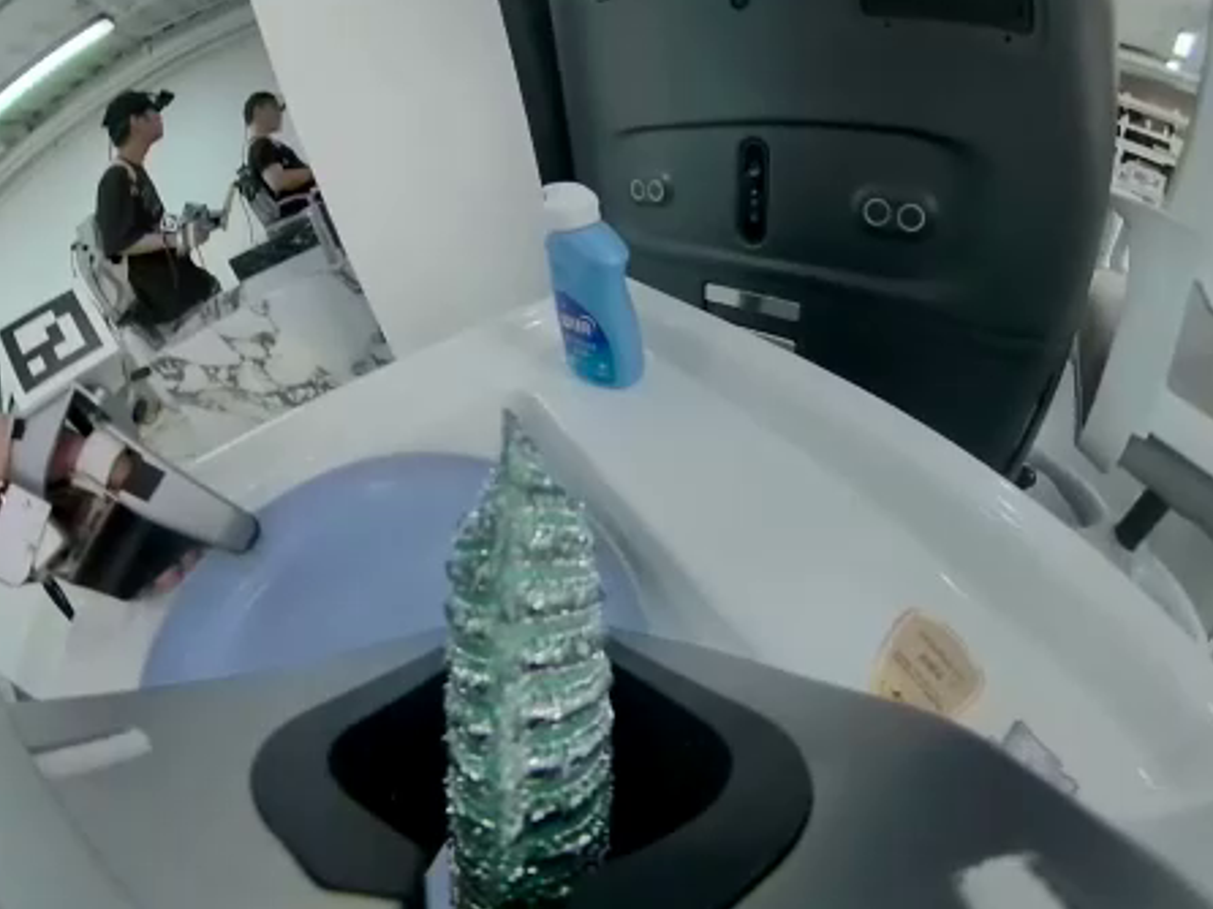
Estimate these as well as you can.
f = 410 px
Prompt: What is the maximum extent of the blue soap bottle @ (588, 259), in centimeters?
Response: approx. 11.2 cm

